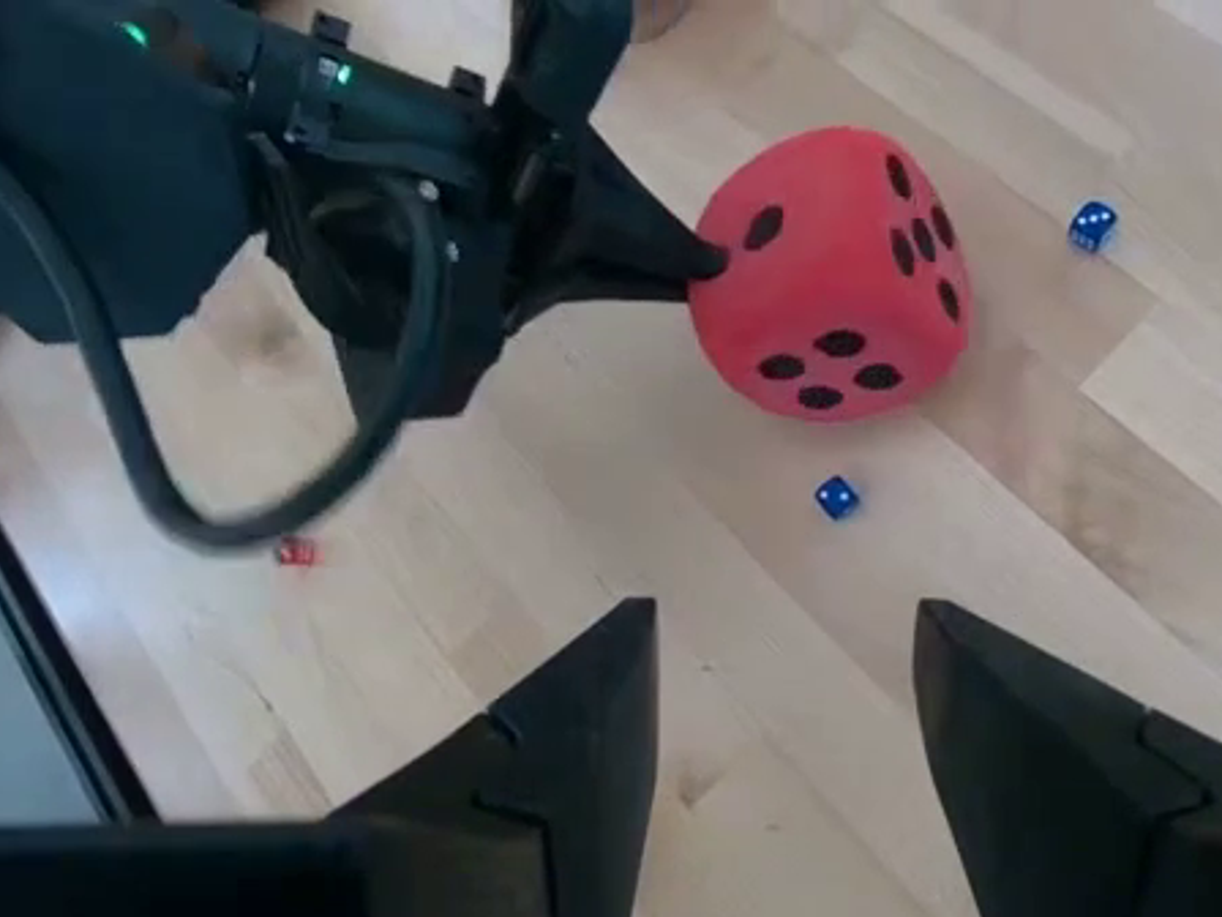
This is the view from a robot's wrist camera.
Compared with the small blue die near (x=1095, y=219), which side edge of the frame is the red die near (x=836, y=309) closer to, right or left?
Left.

When the small blue die near (x=1095, y=219) is spotted after the red die near (x=836, y=309) during a straight side-to-side glance across the photo, toward which side, left or right, is the glance moving?
Right.

